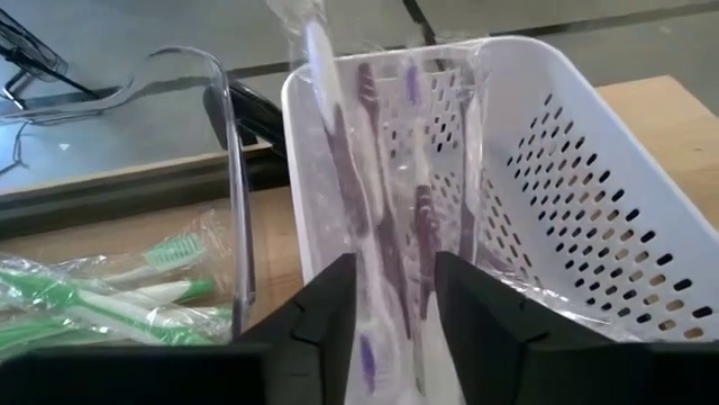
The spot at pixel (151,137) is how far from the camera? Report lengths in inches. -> I'd estimate 55.7 inches.
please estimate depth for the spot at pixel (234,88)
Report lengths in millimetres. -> The camera is 232 millimetres from the spot at pixel (234,88).
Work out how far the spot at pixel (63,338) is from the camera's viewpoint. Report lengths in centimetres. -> Somewhere near 17.5 centimetres.
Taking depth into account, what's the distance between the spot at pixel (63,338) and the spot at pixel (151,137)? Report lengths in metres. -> My estimate is 1.457 metres.
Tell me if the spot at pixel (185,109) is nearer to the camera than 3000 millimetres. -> Yes.
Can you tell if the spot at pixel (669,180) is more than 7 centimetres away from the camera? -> Yes.
